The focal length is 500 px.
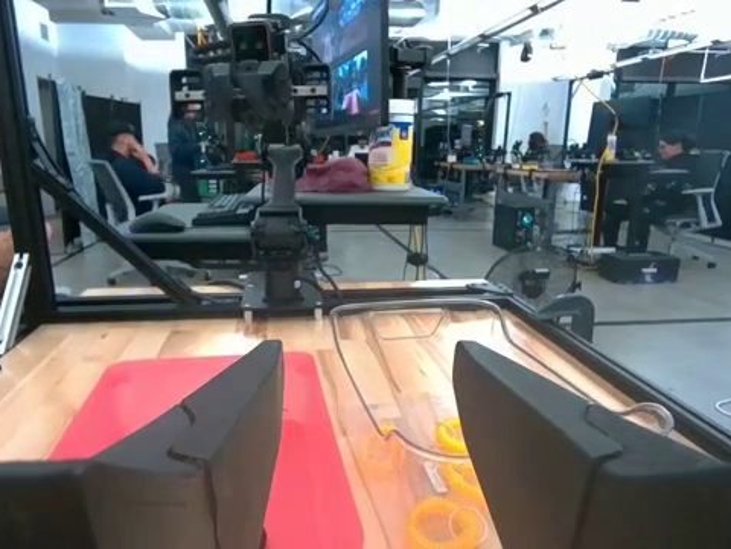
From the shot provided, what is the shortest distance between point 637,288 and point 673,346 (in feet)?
3.681

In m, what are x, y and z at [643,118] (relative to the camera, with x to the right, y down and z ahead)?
(2.281, -1.288, 4.241)

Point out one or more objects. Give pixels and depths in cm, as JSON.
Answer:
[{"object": "seated person", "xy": [133, 153], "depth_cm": 340.4}, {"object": "dark monitor", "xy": [354, 55], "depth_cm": 111.5}]

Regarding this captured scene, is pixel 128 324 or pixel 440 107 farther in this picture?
pixel 440 107

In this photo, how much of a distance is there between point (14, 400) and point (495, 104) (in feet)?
18.020

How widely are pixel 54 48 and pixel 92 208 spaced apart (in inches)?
197.58

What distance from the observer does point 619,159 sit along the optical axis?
4.001m

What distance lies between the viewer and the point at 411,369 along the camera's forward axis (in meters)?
0.586

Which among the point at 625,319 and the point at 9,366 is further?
the point at 625,319

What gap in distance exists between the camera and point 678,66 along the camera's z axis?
4.933 m

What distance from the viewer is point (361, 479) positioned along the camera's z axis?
15.45 inches

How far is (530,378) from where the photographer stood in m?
0.087

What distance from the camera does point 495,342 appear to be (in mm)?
680

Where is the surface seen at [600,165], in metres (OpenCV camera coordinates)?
(1.807, -0.841, 3.952)

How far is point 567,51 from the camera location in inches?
203.38

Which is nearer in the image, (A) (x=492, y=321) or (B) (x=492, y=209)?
(A) (x=492, y=321)

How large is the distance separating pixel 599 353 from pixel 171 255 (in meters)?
0.834

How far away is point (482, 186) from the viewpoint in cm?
557.2
